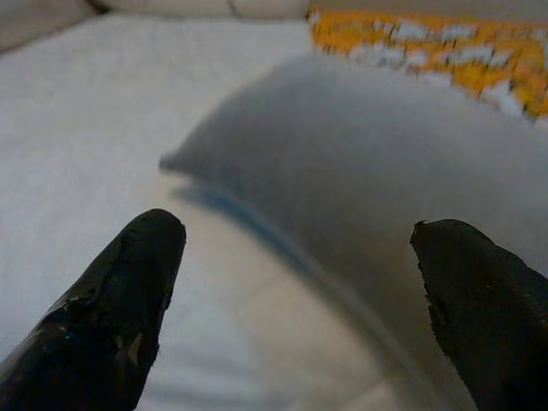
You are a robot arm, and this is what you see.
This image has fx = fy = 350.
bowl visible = No.
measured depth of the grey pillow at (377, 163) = 9.4 in.
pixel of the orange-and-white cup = Can't see any orange-and-white cup.
